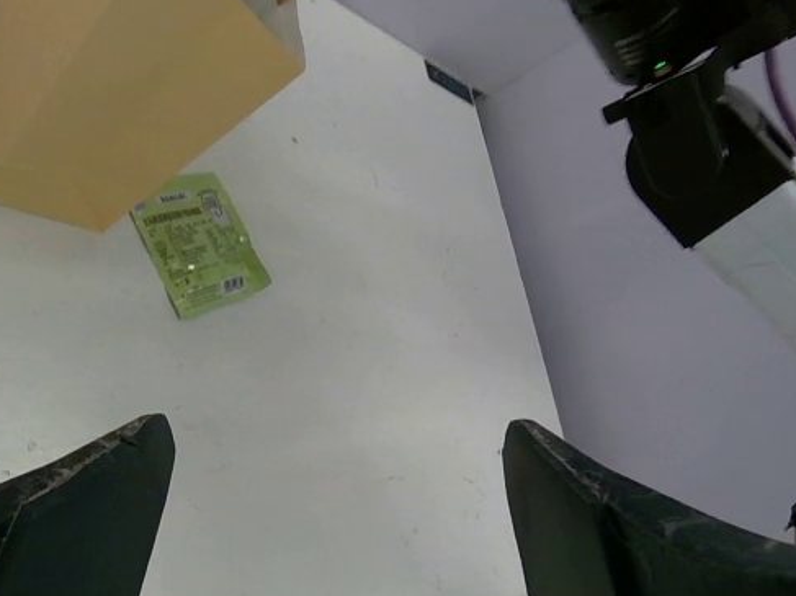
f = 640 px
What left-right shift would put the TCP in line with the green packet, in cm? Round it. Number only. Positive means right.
-12

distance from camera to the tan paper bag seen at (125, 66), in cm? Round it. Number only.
30

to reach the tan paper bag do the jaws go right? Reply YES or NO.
NO.

